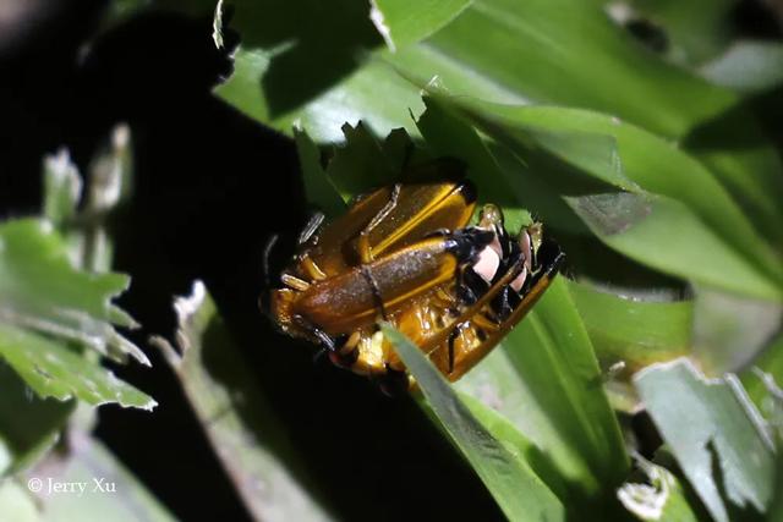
### What is the depth value of the mating beetle pair at x=412, y=279?
A. 0.060 metres
B. 0.122 metres
C. 0.030 metres
A

### The point at x=652, y=120 is how far from the camera?
A. 0.069 metres
B. 0.288 metres
C. 0.140 metres
A

### The point at x=645, y=242 is how far from the camera?
A. 0.064 metres
B. 0.014 metres
C. 0.030 metres
A

### Give the 3D distance separating the point at x=483, y=141 and the mating beetle pair at x=412, y=279.
0.006 metres

### The point at x=483, y=141 is how far from the camera?
A. 0.061 metres
B. 0.112 metres
C. 0.377 metres
D. 0.205 metres
A

### Taking 0.04 metres as the threshold, is the point at x=754, y=25 beyond it from the camera?
A. Yes
B. No
A

